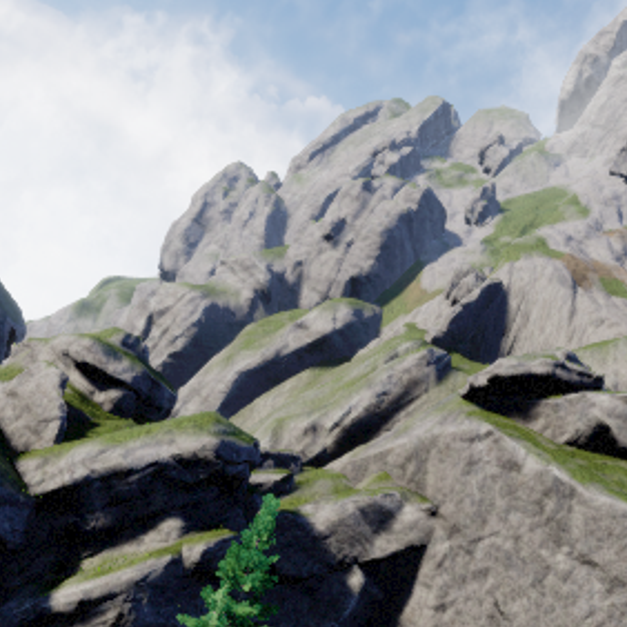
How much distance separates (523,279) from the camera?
75080 millimetres

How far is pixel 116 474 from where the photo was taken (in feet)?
125

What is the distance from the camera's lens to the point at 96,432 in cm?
4304

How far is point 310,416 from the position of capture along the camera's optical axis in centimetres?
5823

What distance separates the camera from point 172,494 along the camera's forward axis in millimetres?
38965

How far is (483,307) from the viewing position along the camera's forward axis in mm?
73605

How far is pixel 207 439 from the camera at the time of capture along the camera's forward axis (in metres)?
39.3

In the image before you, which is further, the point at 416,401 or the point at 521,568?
the point at 416,401

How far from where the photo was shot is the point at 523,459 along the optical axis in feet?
142

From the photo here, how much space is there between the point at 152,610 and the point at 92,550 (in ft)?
14.9

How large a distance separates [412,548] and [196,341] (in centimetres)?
4183

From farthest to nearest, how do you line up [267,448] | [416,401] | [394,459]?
1. [416,401]
2. [267,448]
3. [394,459]

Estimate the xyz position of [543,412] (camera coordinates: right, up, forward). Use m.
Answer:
(16.03, -6.74, 47.91)

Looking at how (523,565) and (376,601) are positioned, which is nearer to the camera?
(523,565)

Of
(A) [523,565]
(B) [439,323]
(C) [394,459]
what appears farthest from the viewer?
(B) [439,323]

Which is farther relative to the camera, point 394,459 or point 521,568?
point 394,459

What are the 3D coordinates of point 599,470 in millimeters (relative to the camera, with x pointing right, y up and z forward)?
(17717, -9570, 42654)

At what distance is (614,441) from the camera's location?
1785 inches

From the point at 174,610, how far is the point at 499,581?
18.0m

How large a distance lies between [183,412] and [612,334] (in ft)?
142

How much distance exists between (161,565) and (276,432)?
2105 cm

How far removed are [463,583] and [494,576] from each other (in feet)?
7.69

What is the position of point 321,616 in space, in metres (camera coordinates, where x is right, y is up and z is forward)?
(0.83, -17.95, 44.25)
